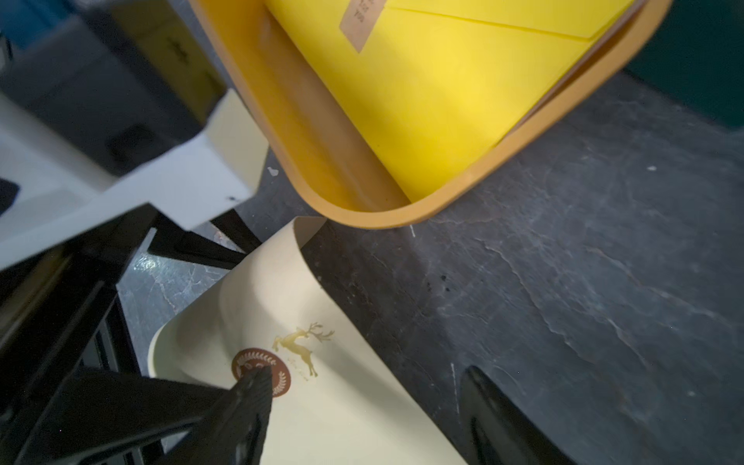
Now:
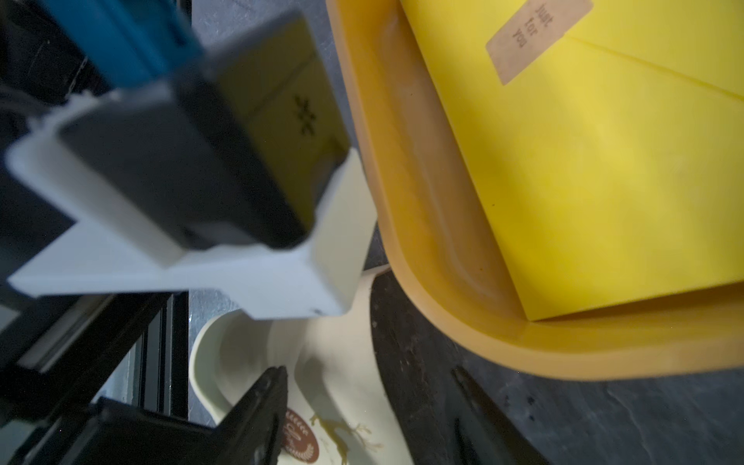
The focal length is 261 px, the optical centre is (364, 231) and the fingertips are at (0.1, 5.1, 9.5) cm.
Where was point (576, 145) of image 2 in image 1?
[413, 80]
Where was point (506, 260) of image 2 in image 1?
[398, 182]
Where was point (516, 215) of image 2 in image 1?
[394, 146]
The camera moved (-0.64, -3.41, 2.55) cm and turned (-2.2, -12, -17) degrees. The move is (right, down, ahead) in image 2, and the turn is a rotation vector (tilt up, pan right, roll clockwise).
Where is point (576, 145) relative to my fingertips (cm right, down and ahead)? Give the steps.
In image 1: (413, 80)
Lens distortion: small, but non-square pixels can throw off triangulation
Estimated depth: about 10.1 cm
Right of the camera: about 8.2 cm
Down from the camera: about -3.1 cm
Offset = (right, down, depth) - fingertips = (8.2, -3.1, 10.1) - (0.1, 5.1, 9.5) = (8.1, -8.2, 0.6) cm
Would closing now pinch that exact spot? no
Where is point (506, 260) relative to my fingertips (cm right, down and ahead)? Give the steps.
In image 1: (398, 182)
Lens distortion: small, but non-square pixels can throw off triangulation
Estimated depth: about 12.3 cm
Right of the camera = (x - centre x) * depth / focal length = (506 - 364) * 12.3 / 261 = 6.7 cm
Down from the camera = (y - centre y) * depth / focal length = (260 - 231) * 12.3 / 261 = 1.4 cm
Offset = (right, down, depth) - fingertips = (6.7, 1.4, 12.3) - (0.1, 5.1, 9.5) = (6.6, -3.7, 2.8) cm
Would closing now pinch that exact spot? no
